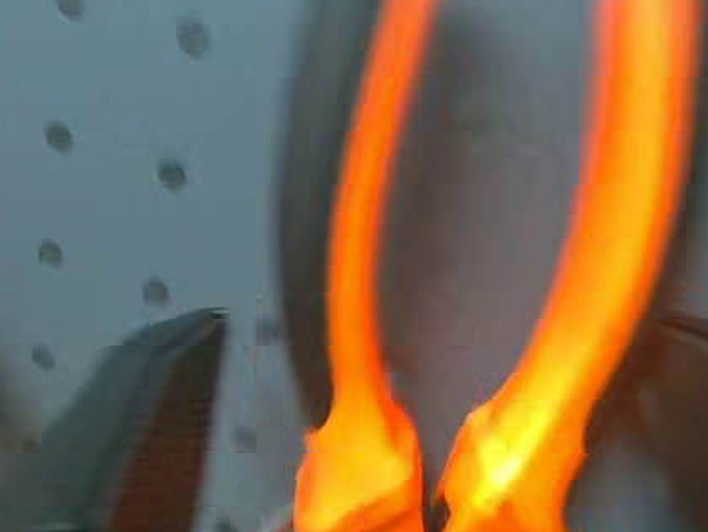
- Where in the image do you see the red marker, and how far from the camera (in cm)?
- can't see any red marker
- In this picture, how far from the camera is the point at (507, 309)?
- 10.6cm
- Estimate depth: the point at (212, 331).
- 8.9cm
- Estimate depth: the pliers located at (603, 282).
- 8.4cm
